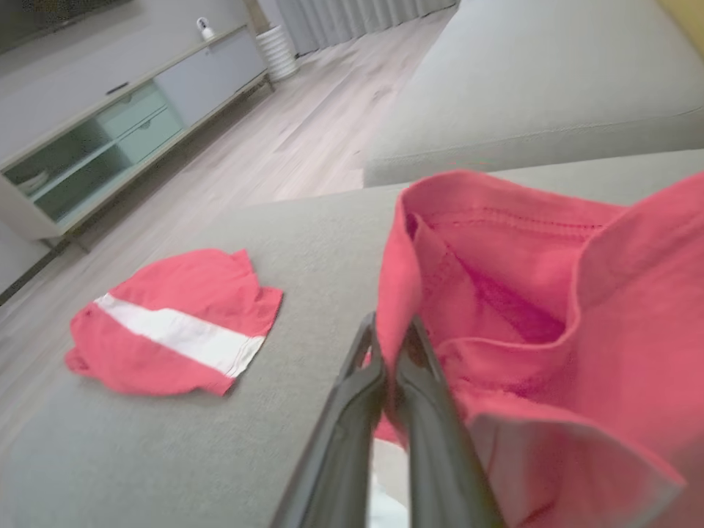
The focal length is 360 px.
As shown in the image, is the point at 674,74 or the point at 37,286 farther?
the point at 37,286

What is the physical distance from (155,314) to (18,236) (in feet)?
7.001

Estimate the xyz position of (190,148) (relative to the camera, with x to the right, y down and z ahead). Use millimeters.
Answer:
(-1132, -808, 2716)

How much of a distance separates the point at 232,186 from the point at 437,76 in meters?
1.310

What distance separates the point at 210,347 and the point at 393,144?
466 millimetres

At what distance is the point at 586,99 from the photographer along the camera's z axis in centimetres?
50.1

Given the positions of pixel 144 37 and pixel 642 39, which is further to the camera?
pixel 144 37

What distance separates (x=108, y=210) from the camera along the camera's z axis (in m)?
2.314

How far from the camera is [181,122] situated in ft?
7.853

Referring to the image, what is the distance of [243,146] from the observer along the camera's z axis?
7.452ft

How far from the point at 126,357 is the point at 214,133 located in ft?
8.880

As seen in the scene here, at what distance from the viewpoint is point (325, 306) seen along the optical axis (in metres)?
0.341

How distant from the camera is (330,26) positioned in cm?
363.6

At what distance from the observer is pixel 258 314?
362mm

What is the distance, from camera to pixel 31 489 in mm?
355

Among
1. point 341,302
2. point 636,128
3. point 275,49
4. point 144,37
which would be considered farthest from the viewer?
point 275,49

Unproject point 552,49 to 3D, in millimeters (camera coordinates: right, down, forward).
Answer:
(362, -389, 644)

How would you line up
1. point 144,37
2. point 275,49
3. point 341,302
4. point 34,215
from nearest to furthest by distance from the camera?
point 341,302, point 34,215, point 144,37, point 275,49

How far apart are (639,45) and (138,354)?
0.849 metres

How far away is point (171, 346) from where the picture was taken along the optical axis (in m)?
0.369

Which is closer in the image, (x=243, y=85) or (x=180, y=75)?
(x=180, y=75)

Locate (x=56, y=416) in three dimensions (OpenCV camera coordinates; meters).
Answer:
(-0.334, 0.172, 0.415)

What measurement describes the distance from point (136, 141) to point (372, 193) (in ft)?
7.068
